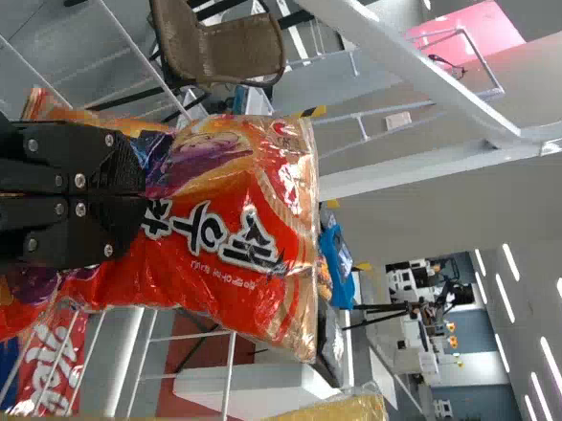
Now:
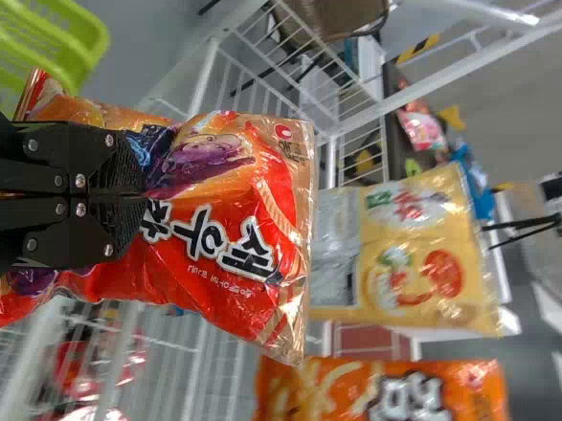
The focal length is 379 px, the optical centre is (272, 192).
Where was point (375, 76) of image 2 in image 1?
hidden
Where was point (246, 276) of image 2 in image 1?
moved
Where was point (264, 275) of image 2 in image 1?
moved
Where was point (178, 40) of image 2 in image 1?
[25, 26]
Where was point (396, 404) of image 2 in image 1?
out of view
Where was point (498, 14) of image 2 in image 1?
[477, 106]
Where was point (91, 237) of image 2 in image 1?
on the gripper
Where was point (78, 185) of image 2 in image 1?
on the gripper
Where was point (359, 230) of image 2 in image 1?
out of view
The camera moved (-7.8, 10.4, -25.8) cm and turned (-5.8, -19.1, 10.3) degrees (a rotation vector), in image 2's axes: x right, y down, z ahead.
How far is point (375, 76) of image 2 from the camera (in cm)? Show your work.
Same point in image 1: hidden, so can't triangulate
Depth by eye ≈ 212.8 cm
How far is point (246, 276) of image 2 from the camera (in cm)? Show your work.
Same point in image 1: it moved, so can't triangulate
Depth by eye ≈ 16.0 cm
